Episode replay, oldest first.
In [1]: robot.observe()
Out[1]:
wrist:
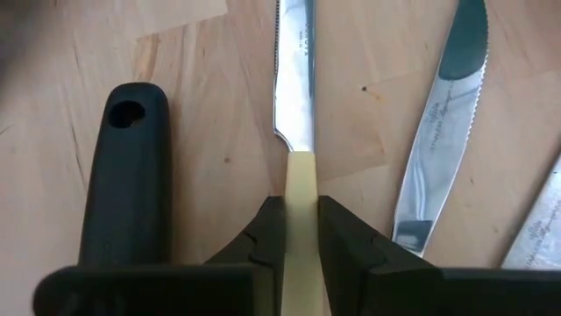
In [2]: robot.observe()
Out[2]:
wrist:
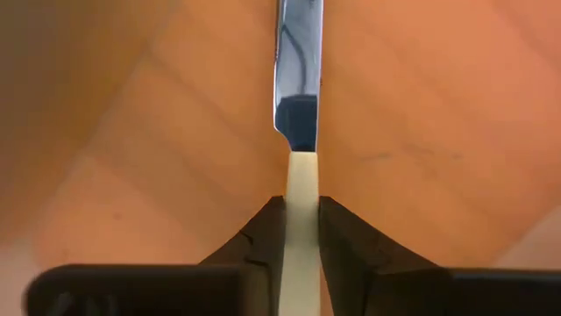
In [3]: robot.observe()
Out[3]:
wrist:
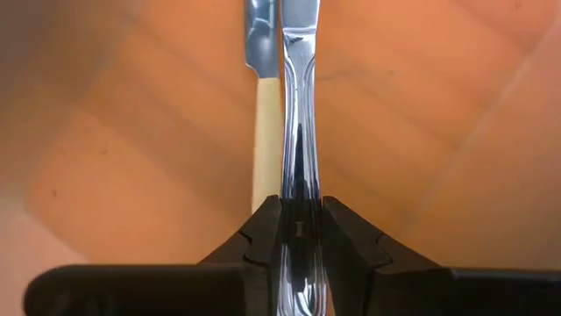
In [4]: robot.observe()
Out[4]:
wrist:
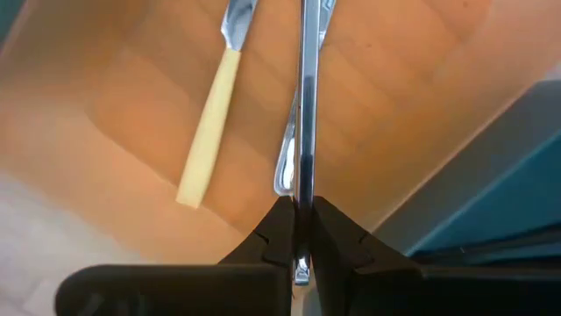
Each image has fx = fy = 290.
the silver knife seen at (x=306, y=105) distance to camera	98 mm
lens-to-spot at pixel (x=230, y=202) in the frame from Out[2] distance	119 mm
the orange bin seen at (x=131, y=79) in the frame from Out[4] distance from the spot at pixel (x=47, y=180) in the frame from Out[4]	105 mm
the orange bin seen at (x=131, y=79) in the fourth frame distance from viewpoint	192 mm
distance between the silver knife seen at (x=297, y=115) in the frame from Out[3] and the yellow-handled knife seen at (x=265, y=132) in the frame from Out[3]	22 mm
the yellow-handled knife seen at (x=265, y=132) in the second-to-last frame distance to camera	129 mm
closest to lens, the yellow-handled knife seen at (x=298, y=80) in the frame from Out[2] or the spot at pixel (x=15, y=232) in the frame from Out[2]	The yellow-handled knife seen at (x=298, y=80) in the frame from Out[2]
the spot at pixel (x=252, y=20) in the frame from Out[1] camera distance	114 mm
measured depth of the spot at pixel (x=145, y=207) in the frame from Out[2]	121 mm
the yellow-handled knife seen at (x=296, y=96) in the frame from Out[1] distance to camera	108 mm
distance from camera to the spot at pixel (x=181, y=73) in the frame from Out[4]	190 mm
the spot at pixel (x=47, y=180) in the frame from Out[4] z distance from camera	213 mm
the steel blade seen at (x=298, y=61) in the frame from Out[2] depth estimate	98 mm
